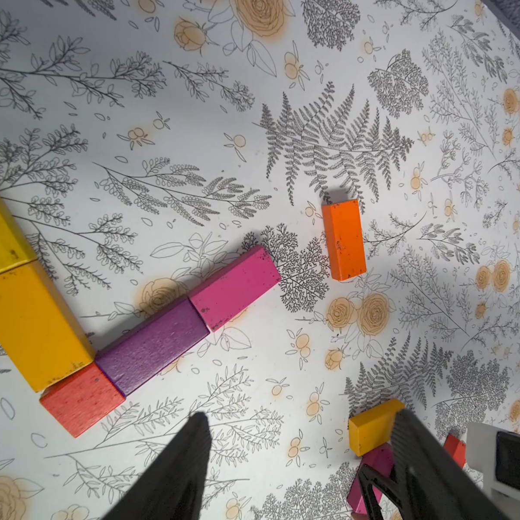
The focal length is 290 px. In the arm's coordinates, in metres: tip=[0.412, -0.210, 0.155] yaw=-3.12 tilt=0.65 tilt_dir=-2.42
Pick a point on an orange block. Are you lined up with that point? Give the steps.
Orange block: at (341, 215)
Where the gripper would land, going straight down: (210, 327)
Offset right in the picture ≈ 0.105 m
Offset up in the picture ≈ 0.073 m
Picture right, in the arm's axes = (cos(yaw), sin(yaw)) = (cos(-3.12), sin(-3.12)) = (-1.000, -0.022)
Picture up, in the arm's axes = (-sin(yaw), cos(yaw)) = (0.022, -1.000)
Move = offset right × picture right + offset up × picture up = 0.105 × (-1.000, -0.022) + 0.073 × (0.022, -1.000) = (-0.103, -0.075) m
New position = tip + move = (0.412, -0.210) + (-0.103, -0.075) = (0.309, -0.285) m
Distance to move = √((-0.103)² + (-0.075)²) = 0.127 m
Lined up (within 0.02 m)? 0.127 ≥ 0.02, so no
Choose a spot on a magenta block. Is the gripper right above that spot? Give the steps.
Magenta block: at (240, 282)
Where the gripper would land, going straight down: (210, 327)
Offset right in the picture ≈ 0.021 m
Offset up in the picture ≈ 0.028 m
Picture right, in the arm's axes = (cos(yaw), sin(yaw)) = (cos(-3.12), sin(-3.12)) = (-1.000, -0.022)
Picture up, in the arm's axes = (-sin(yaw), cos(yaw)) = (0.022, -1.000)
Move = offset right × picture right + offset up × picture up = 0.021 × (-1.000, -0.022) + 0.028 × (0.022, -1.000) = (-0.020, -0.028) m
New position = tip + move = (0.412, -0.210) + (-0.020, -0.028) = (0.392, -0.238) m
Distance to move = √((-0.020)² + (-0.028)²) = 0.034 m
Lined up (within 0.02 m)? 0.034 ≥ 0.02, so no
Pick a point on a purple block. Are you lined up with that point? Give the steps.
Purple block: at (165, 336)
Where the gripper would land, going straight down: (210, 327)
Offset right in the picture ≈ -0.028 m
Offset up in the picture ≈ -0.002 m
Picture right, in the arm's axes = (cos(yaw), sin(yaw)) = (cos(-3.12), sin(-3.12)) = (-1.000, -0.022)
Picture up, in the arm's axes = (-sin(yaw), cos(yaw)) = (0.022, -1.000)
Move = offset right × picture right + offset up × picture up = -0.028 × (-1.000, -0.022) + (-0.002) × (0.022, -1.000) = (0.028, 0.003) m
New position = tip + move = (0.412, -0.210) + (0.028, 0.003) = (0.440, -0.207) m
Distance to move = √(0.028² + 0.003²) = 0.028 m
Lined up (within 0.02 m)? 0.028 ≥ 0.02, so no
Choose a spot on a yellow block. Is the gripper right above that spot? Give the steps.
Yellow block: at (21, 306)
Where the gripper would land, going straight down: (210, 327)
Offset right in the picture ≈ -0.096 m
Offset up in the picture ≈ 0.024 m
Picture right, in the arm's axes = (cos(yaw), sin(yaw)) = (cos(-3.12), sin(-3.12)) = (-1.000, -0.022)
Picture up, in the arm's axes = (-sin(yaw), cos(yaw)) = (0.022, -1.000)
Move = offset right × picture right + offset up × picture up = -0.096 × (-1.000, -0.022) + 0.024 × (0.022, -1.000) = (0.097, -0.022) m
New position = tip + move = (0.412, -0.210) + (0.097, -0.022) = (0.509, -0.232) m
Distance to move = √(0.097² + (-0.022)²) = 0.099 m
Lined up (within 0.02 m)? 0.099 ≥ 0.02, so no
